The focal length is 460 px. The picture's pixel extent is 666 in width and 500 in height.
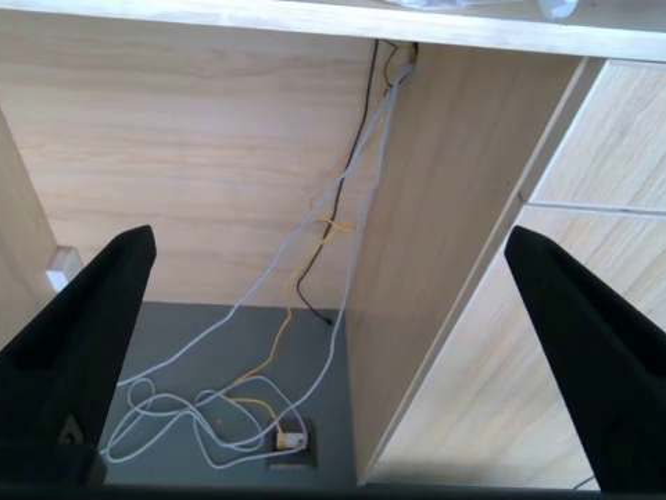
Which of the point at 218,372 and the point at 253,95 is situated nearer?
the point at 253,95

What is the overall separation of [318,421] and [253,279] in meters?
0.401

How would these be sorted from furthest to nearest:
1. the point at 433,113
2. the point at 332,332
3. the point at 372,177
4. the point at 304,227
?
the point at 332,332 > the point at 304,227 > the point at 372,177 > the point at 433,113

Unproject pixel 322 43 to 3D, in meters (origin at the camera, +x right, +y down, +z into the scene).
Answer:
(-0.018, -0.362, 0.831)

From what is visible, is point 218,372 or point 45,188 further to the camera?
point 218,372

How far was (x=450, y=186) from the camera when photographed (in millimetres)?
586

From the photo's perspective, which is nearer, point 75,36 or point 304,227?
point 75,36

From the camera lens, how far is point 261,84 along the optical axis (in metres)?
0.870

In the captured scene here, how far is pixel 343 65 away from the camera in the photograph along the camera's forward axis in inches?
33.66

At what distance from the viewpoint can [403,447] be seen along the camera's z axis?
32.61 inches

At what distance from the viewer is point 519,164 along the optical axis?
420 mm

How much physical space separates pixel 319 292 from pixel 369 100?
1.859ft

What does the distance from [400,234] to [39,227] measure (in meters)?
0.817

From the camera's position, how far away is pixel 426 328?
63.2cm

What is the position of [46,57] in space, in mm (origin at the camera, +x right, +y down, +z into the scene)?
(-515, -346, 816)

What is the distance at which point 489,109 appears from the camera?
19.44 inches

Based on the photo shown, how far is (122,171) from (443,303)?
76.1cm

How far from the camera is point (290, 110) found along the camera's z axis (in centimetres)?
91.1

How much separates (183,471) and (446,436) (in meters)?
0.617

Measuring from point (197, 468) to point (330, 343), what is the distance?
449 millimetres

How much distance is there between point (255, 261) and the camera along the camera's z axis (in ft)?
3.956

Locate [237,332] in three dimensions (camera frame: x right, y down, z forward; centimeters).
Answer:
(-25.6, 22.8, 125.5)

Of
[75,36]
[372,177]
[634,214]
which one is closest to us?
[634,214]
